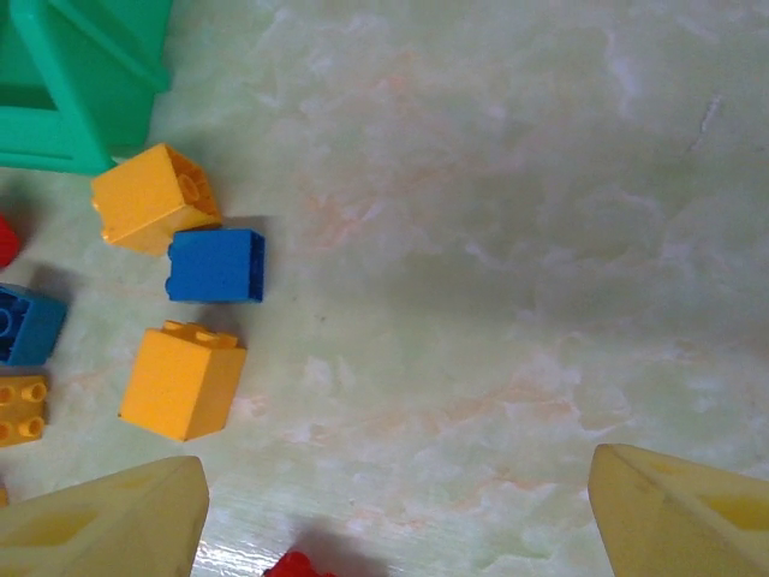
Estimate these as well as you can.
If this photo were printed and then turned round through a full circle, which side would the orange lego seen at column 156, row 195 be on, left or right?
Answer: left
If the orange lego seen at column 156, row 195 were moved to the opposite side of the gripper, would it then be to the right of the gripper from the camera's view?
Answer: yes
